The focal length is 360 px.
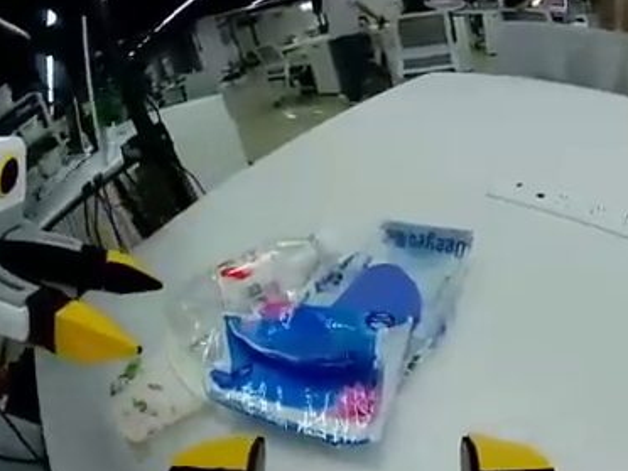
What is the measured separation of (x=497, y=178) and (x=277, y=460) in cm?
39.8

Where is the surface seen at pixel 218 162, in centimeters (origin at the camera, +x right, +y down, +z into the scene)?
(-58.9, -45.4, 212.0)

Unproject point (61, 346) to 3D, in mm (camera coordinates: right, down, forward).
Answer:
(-131, 51, 142)

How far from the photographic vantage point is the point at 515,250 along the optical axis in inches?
11.78

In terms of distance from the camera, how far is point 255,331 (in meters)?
0.27

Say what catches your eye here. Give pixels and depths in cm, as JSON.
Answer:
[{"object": "red-and-white label", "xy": [260, 282], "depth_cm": 30.7}, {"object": "flush socket strip", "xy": [606, 218], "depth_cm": 28.9}]

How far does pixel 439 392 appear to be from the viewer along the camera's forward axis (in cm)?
21.6

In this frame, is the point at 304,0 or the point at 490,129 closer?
the point at 490,129

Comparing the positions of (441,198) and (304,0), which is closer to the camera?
(441,198)

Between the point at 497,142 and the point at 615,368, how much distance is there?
1.325 ft

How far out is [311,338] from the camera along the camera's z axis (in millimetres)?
249

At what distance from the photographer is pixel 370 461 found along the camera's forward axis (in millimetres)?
192

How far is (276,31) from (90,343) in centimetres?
559.5

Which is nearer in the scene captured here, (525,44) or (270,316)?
(270,316)

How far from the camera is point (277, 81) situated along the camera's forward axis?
473.7 cm

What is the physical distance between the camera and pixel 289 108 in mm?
4253

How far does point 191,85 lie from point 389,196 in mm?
3735

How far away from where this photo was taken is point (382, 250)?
343mm
